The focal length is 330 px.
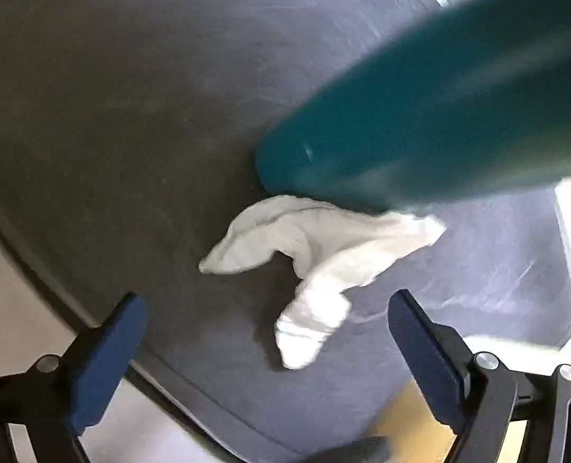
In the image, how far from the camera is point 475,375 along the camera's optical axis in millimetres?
69

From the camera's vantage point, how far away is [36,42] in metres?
0.11

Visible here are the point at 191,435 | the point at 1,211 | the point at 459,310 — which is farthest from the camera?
the point at 459,310

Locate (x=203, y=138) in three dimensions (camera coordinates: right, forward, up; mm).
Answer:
(-38, 143, 43)

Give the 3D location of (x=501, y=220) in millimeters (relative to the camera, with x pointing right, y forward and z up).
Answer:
(165, 208, 5)

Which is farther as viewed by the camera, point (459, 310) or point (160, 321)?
point (459, 310)

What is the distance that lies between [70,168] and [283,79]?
0.12 m

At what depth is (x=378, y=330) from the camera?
0.560 feet

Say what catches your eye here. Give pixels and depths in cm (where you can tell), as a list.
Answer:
- dark grey round mat [98, 66]: 12.6 cm
- crumpled white paper tissue [320, 257]

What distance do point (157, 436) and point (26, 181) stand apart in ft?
0.46

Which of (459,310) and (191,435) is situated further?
(459,310)

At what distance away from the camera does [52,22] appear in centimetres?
11.5

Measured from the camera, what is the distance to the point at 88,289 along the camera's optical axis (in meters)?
0.13

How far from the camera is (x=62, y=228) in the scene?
0.402 feet

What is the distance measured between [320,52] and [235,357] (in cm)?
16.7

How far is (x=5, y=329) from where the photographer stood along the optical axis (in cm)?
10.8

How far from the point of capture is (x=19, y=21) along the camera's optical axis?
0.351 feet

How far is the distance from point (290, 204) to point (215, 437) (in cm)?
12.6
